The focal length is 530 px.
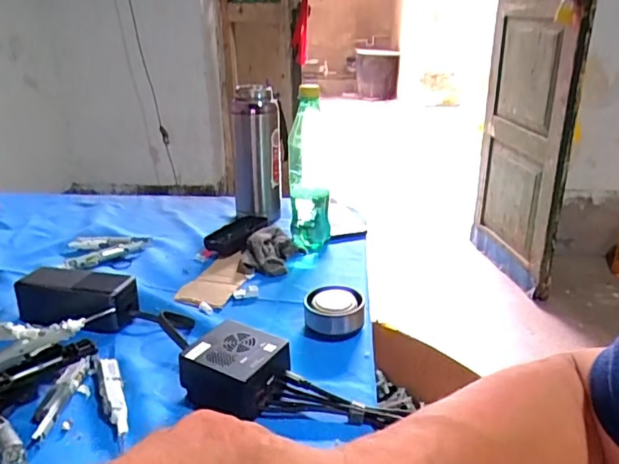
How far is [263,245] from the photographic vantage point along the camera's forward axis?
2.433 ft

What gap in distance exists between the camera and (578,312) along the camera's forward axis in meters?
1.718

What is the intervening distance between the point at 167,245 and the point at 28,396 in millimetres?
335

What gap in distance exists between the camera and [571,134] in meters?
1.653

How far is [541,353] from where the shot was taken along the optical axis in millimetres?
1589

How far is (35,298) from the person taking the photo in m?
0.598

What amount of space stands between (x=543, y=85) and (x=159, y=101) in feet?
4.323

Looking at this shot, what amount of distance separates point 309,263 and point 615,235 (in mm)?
1724

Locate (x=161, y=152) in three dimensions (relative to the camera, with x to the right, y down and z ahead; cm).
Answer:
(-56.9, -30.6, 204.3)

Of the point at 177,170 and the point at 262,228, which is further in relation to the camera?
the point at 177,170

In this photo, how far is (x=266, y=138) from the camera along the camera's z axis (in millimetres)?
831

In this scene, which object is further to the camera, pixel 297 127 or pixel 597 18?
pixel 597 18

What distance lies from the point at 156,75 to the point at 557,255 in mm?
1604

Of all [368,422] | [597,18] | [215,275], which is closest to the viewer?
[368,422]

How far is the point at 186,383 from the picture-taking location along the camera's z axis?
0.482 m

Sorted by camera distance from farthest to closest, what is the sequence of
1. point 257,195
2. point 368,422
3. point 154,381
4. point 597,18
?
point 597,18
point 257,195
point 154,381
point 368,422

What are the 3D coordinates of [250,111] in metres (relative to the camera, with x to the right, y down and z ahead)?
(-0.092, -0.188, 0.826)

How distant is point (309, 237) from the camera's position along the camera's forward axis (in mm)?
769

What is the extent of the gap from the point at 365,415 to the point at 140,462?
0.350 metres

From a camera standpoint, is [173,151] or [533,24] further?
[173,151]

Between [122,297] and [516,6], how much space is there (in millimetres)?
1609

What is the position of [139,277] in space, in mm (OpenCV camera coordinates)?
(-225, 61, 701)

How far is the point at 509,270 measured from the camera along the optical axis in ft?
6.187
